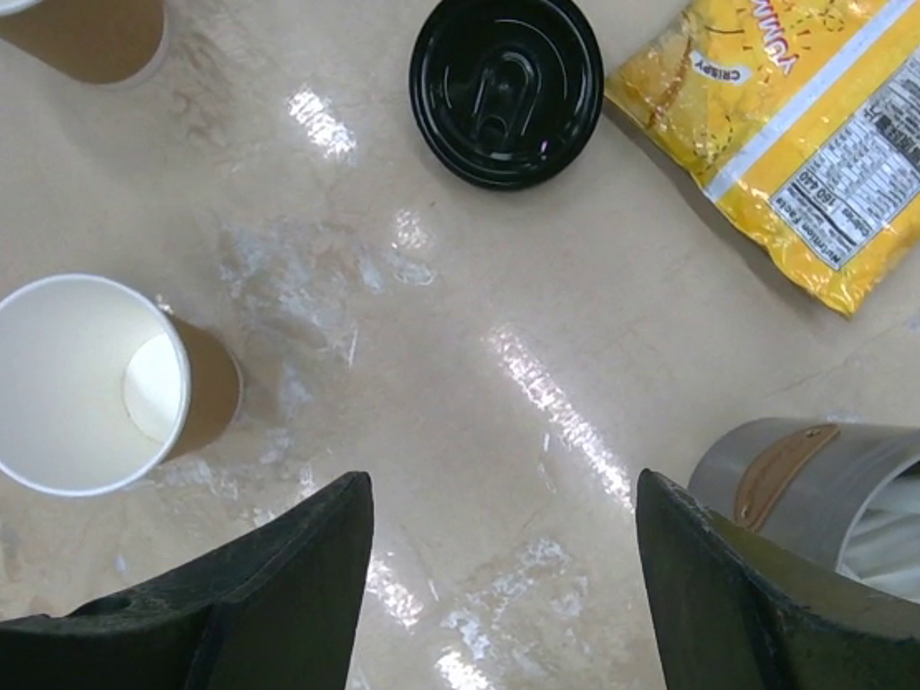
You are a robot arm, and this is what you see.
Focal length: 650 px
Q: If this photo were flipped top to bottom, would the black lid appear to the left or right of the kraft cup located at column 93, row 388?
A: Right
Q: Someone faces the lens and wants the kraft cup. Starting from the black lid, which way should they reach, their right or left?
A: Right
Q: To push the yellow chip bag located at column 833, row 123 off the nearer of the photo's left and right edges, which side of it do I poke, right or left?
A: Left
